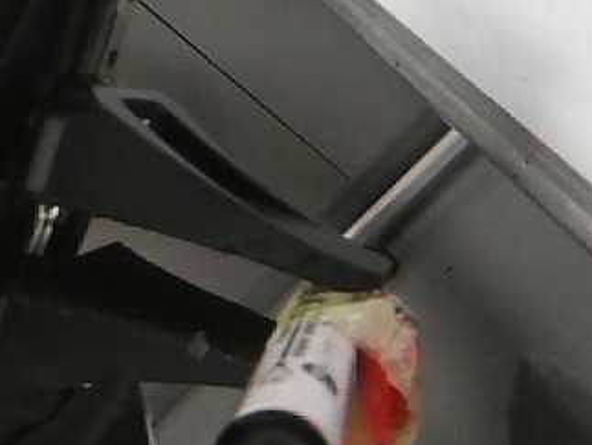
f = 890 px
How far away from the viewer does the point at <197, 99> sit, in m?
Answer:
approx. 1.179m
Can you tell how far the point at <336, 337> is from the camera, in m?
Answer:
approx. 0.148m
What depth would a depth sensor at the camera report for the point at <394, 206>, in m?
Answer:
approx. 1.398m
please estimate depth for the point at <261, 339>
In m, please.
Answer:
approx. 0.189m
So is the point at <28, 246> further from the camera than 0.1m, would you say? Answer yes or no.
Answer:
yes
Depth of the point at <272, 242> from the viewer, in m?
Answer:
approx. 0.171m
